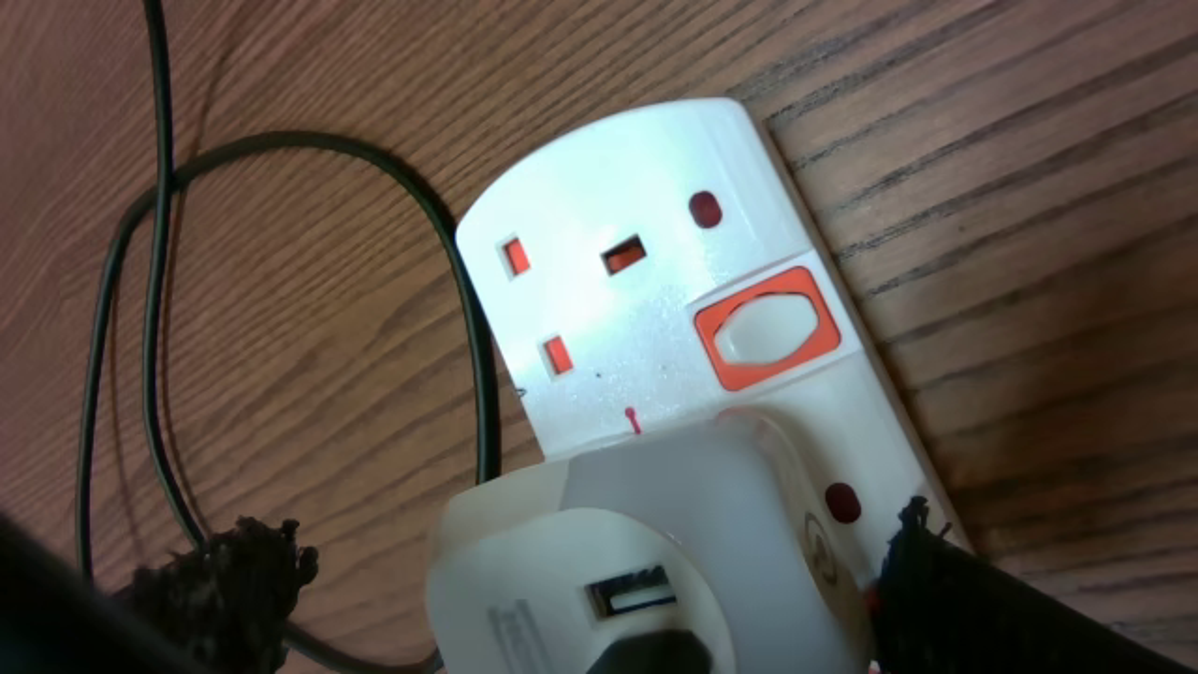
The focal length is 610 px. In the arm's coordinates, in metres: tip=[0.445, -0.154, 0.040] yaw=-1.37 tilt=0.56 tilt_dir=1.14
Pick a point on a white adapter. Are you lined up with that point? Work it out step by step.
White adapter: pixel (701, 517)
Where the gripper would land: (592, 557)
Gap right in the picture: about 0.019 m
Gap up in the picture: about 0.013 m
Picture right, in the arm's axes = (cos(yaw), sin(yaw)) = (cos(-1.37), sin(-1.37)) = (0.199, -0.980)
Picture up, in the arm's axes = (-sin(yaw), cos(yaw)) = (0.980, 0.199)
Move = gap right * picture right + gap up * picture up = 0.019 * (0.199, -0.980) + 0.013 * (0.980, 0.199) = (0.017, -0.016) m
New position = tip + move = (0.445, -0.154) + (0.017, -0.016) = (0.462, -0.170) m
Distance to move = sqrt(0.017^2 + (-0.016)^2) = 0.023 m
Lined up (within 0.02 m)? 0.023 >= 0.02, so no
